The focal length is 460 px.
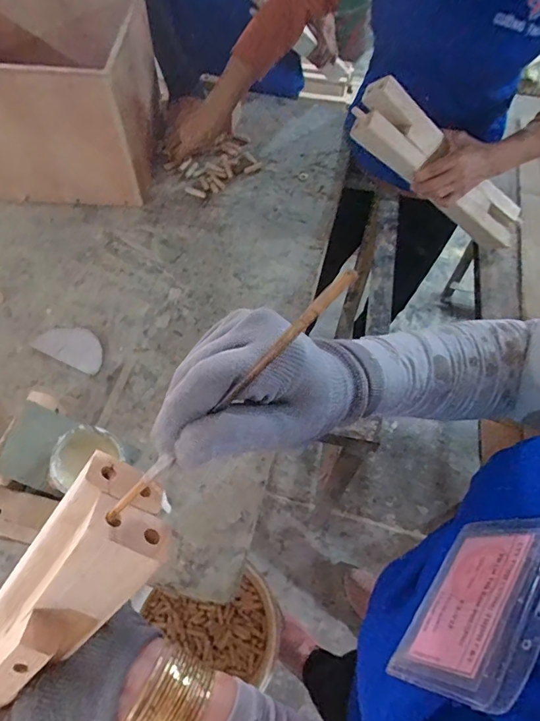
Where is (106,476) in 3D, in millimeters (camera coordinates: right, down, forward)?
(-96, 68, 269)

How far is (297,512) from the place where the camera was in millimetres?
1342

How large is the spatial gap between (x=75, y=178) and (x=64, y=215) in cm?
7.3

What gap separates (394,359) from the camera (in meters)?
0.298

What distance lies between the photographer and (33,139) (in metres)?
0.744

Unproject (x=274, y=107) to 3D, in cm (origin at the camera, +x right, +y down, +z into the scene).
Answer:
(1.1, -54.8, 99.6)

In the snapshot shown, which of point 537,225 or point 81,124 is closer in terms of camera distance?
point 81,124

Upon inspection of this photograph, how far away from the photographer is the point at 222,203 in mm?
856

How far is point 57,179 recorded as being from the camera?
2.678ft

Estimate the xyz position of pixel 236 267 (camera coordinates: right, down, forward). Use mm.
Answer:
(-58, -159, 787)

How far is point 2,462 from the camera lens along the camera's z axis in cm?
55.4

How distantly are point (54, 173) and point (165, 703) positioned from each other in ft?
2.675

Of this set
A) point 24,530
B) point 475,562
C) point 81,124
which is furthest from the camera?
point 81,124

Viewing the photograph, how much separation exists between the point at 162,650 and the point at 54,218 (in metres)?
0.773

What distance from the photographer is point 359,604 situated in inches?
48.26

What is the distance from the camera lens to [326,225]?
856 millimetres

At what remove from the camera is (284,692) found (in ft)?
3.692

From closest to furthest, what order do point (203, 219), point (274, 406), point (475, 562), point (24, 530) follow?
point (274, 406) → point (475, 562) → point (24, 530) → point (203, 219)

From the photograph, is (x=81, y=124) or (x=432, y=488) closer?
(x=81, y=124)

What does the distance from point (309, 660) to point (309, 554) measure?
28.0 centimetres

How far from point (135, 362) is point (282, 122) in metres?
0.633

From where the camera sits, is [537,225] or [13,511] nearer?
[13,511]

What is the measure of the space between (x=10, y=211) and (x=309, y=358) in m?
0.824
